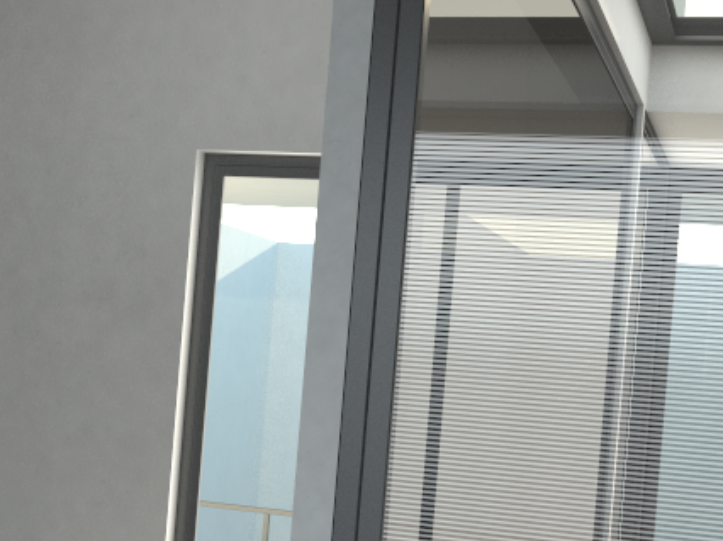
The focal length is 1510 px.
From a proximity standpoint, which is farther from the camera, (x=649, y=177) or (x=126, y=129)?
(x=126, y=129)

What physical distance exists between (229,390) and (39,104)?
5.30ft

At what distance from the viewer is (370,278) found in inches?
69.5

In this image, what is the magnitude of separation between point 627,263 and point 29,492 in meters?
5.54

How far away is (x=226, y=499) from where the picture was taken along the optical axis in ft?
21.9

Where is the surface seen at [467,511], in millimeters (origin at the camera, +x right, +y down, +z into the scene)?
(121, 275, 1717)

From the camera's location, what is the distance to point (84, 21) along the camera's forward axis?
6.95m

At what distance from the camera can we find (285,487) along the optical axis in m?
6.61

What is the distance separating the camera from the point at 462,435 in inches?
67.9

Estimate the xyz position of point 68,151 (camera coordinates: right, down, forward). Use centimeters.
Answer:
(-135, -55, 691)

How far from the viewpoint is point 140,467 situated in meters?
6.69

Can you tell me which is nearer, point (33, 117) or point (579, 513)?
point (579, 513)

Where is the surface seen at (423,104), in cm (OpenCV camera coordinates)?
(7, -19, 177)

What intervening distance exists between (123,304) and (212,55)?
119 cm

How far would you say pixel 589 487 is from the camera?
1.68m

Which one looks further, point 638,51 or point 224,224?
point 224,224

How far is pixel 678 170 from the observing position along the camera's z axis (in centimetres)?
169

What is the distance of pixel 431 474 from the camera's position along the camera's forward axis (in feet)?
5.68

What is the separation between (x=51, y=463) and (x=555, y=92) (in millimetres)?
5439

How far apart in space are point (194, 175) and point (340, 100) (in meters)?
5.01

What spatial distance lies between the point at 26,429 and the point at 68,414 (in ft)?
0.75
